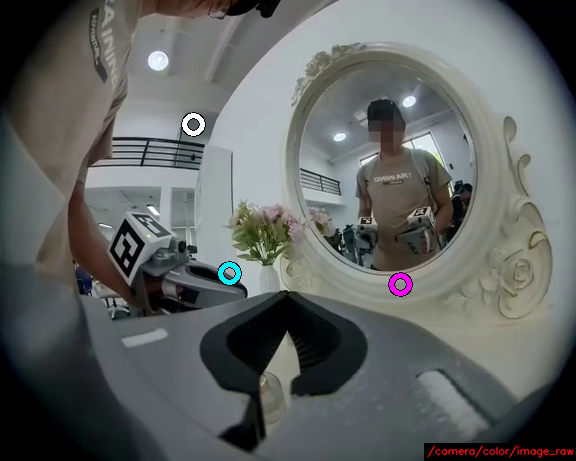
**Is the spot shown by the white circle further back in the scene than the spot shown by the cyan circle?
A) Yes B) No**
A

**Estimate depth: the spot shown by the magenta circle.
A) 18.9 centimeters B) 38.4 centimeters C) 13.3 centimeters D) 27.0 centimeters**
A

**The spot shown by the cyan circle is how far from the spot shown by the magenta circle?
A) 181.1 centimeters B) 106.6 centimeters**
B

